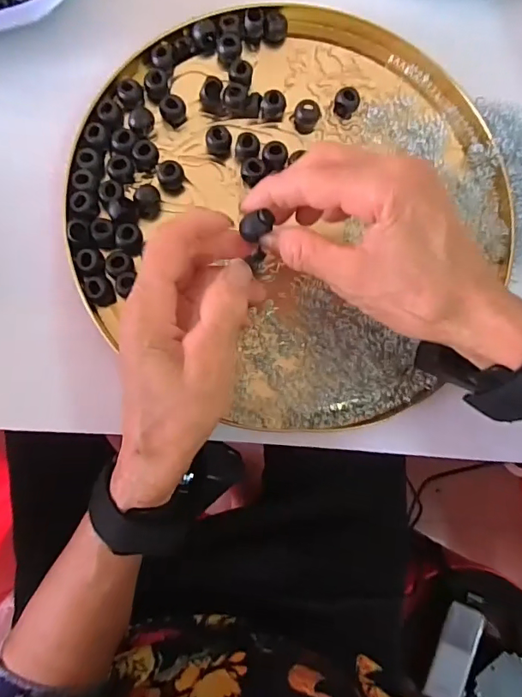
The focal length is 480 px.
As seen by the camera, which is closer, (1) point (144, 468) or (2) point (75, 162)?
(1) point (144, 468)

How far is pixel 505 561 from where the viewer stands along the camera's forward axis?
0.98 m

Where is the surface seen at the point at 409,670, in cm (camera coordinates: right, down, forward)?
(19.6, 42.6, 64.5)

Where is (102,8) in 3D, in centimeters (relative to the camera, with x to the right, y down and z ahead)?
(-11.4, -24.4, 33.9)

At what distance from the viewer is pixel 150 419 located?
234mm

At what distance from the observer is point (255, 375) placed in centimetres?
30.8

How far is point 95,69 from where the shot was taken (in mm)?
335

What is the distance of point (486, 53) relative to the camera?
37.1 centimetres

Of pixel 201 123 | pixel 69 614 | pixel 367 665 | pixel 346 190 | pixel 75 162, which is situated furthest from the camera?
pixel 367 665

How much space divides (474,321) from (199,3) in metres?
0.32

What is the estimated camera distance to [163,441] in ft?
0.77

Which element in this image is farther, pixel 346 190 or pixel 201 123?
pixel 201 123

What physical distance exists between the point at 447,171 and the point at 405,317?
0.580ft

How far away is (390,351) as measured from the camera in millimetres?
311

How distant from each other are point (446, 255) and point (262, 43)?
0.24 meters

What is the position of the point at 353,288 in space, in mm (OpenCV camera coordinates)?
(44, -29, 230)

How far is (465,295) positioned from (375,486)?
0.29m

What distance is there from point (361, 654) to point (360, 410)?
0.850ft

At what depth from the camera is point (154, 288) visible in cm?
23.6

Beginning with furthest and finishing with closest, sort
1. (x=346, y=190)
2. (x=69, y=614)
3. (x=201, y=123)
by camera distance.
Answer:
1. (x=201, y=123)
2. (x=69, y=614)
3. (x=346, y=190)

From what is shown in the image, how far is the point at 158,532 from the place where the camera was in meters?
0.28

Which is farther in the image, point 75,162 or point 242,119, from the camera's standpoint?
point 242,119

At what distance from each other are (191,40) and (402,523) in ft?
1.46
